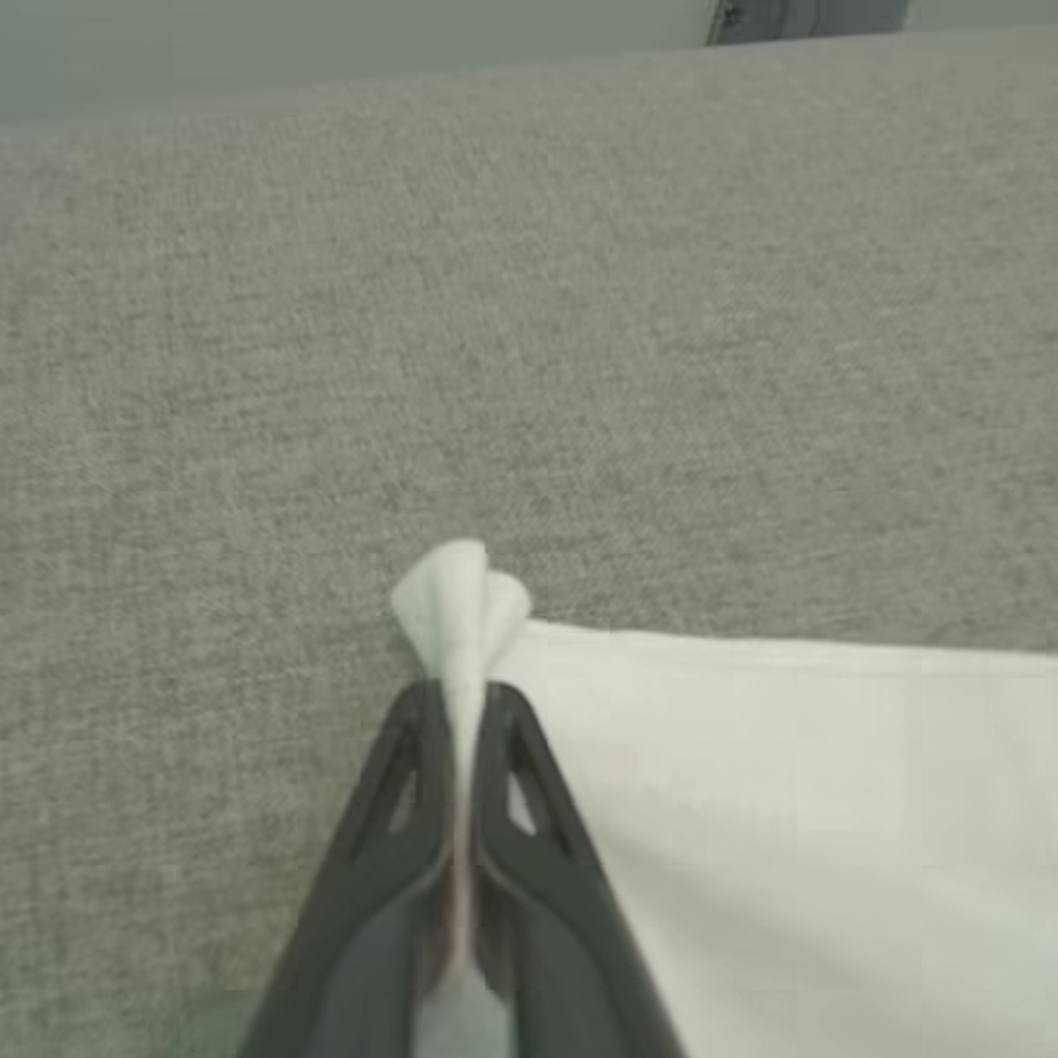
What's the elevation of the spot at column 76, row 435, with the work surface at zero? 0.0 cm
